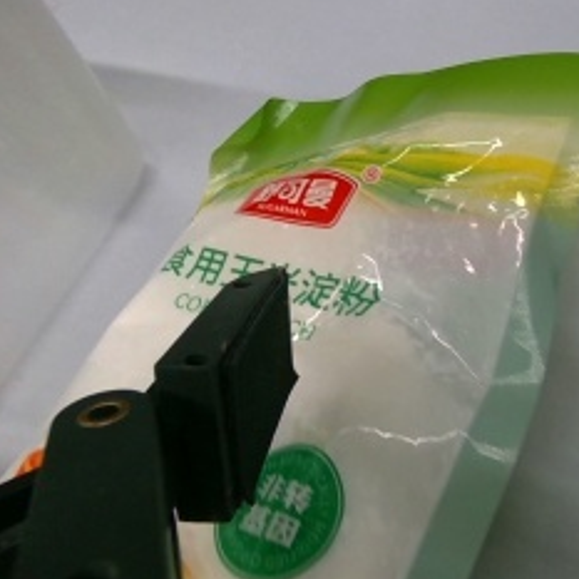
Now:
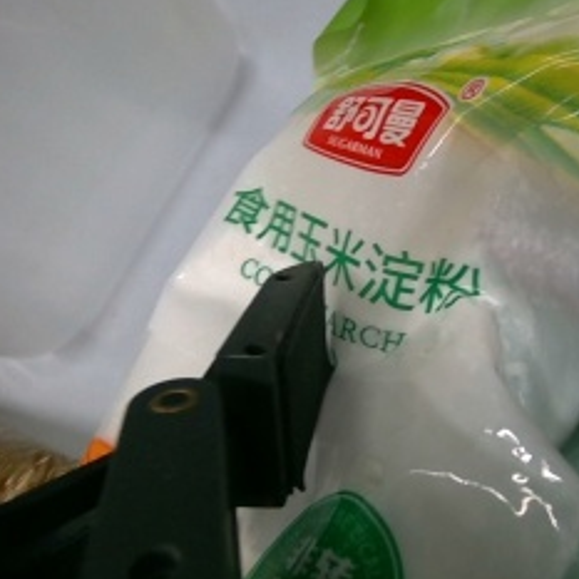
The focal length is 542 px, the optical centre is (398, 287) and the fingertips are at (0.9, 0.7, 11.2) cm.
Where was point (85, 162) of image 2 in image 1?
[8, 245]
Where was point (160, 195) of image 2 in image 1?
[70, 273]
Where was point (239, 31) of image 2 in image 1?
[144, 145]
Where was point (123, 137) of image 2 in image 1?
[42, 225]
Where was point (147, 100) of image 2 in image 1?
[66, 196]
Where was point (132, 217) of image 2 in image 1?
[44, 292]
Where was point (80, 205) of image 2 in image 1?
out of view
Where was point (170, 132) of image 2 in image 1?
[80, 224]
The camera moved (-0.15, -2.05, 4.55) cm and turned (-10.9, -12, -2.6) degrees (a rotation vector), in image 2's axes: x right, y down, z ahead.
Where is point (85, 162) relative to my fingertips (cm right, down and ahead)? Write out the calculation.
Same point in image 1: (8, 245)
Lens distortion: small
With the camera's turn undone = (8, 245) rotated by (10.9, 12, 2.6) degrees = (154, 135)
Disparity in x = 154 − 85 = 69 px
Pixels from centre = 154 − 398 = -244 px
Depth = (focal length × move right − pixels from centre × move ahead) ÷ disparity = (542 × (-0.15) − (-244) × 4.55) ÷ 69 = (-81.3 − (-1110.2)) ÷ 69 = 1028.9 ÷ 69 = 14.9 cm
Right of the camera = (x − centre x) × depth ÷ focal length = (85 − 398) × 14.9 ÷ 542 = -8.6 cm
Down from the camera = (y − centre y) × depth ÷ focal length = (162 − 287) × 14.9 ÷ 542 = -3.4 cm
Offset = (right, down, depth) − fingertips = (-8.6, -3.4, 14.9) − (0.9, 0.7, 11.2) = (-9.5, -4.1, 3.7) cm
If I closed now, would that point be between the fingertips? no
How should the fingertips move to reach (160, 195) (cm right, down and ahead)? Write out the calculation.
Same point in image 1: (70, 273)
Lens distortion: small
With the camera's turn undone = (70, 273) rotated by (10.9, 12, 2.6) degrees = (207, 163)
Disparity in x = 207 − 160 = 47 px
Pixels from centre = 207 − 398 = -191 px
Depth = (focal length × move right − pixels from centre × move ahead) ÷ disparity = (542 × (-0.15) − (-191) × 4.55) ÷ 47 = (-81.3 − (-869.05)) ÷ 47 = 787.75 ÷ 47 = 16.8 cm
Right of the camera = (x − centre x) × depth ÷ focal length = (160 − 398) × 16.8 ÷ 542 = -7.4 cm
Down from the camera = (y − centre y) × depth ÷ focal length = (195 − 287) × 16.8 ÷ 542 = -2.9 cm
Offset = (right, down, depth) − fingertips = (-7.4, -2.9, 16.8) − (0.9, 0.7, 11.2) = (-8.3, -3.6, 5.6) cm
If I closed now, would that point be between the fingertips? no
